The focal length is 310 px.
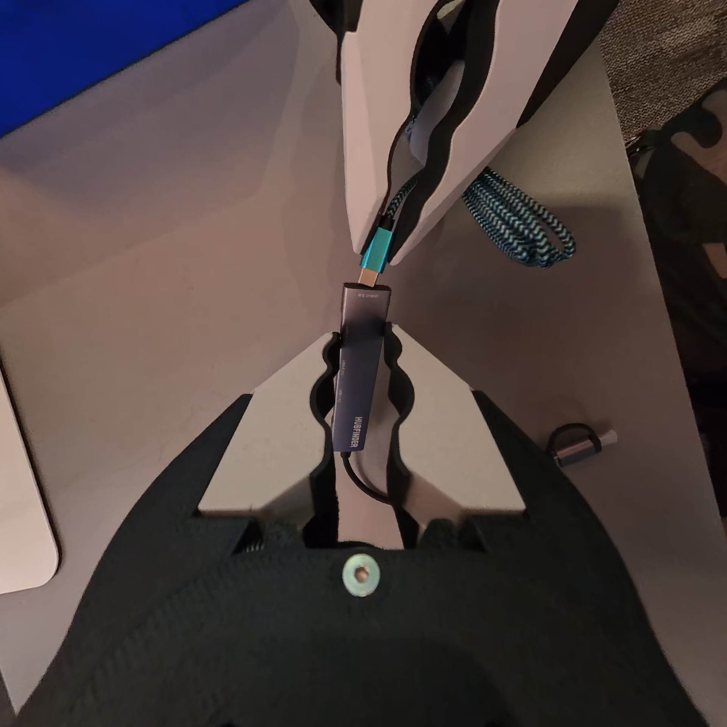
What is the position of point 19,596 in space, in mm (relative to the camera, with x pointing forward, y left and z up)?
(261, 295, -200)

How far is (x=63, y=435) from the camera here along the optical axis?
9.62 inches

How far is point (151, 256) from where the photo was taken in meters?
0.224

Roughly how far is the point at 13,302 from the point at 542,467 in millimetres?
368

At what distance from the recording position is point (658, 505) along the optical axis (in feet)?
0.627

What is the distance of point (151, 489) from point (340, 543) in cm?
18.7

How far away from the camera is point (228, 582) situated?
1.90 inches

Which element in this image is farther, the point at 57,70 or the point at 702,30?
the point at 702,30

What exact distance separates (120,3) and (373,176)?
0.726 feet

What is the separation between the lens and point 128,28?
194mm

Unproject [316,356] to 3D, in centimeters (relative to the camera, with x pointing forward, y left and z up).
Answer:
(11.1, 1.7, 0.2)

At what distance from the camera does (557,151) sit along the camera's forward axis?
0.606 ft

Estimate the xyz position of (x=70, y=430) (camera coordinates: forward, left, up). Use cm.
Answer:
(24.3, 23.4, -5.4)

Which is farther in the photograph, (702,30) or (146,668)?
(702,30)

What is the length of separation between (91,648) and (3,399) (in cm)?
32.0

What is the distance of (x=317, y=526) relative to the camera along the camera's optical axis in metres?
0.220

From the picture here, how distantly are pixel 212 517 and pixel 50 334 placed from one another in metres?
0.284

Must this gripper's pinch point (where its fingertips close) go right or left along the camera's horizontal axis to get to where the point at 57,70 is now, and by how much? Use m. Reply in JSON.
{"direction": "left", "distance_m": 0.204}

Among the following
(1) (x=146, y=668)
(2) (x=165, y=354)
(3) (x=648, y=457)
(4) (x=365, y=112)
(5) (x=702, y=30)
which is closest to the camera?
(1) (x=146, y=668)

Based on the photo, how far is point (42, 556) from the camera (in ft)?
0.822

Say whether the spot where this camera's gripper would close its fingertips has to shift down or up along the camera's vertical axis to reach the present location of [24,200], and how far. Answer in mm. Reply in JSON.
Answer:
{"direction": "up", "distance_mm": 110}

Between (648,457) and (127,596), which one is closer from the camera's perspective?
(127,596)

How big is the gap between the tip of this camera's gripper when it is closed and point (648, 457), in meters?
0.196

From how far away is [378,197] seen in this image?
112 mm

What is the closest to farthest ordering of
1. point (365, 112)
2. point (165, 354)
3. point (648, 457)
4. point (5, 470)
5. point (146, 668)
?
1. point (146, 668)
2. point (365, 112)
3. point (648, 457)
4. point (165, 354)
5. point (5, 470)

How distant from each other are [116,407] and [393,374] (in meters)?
0.243

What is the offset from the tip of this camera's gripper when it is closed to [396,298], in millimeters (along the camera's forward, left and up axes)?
(52, -22, 28)
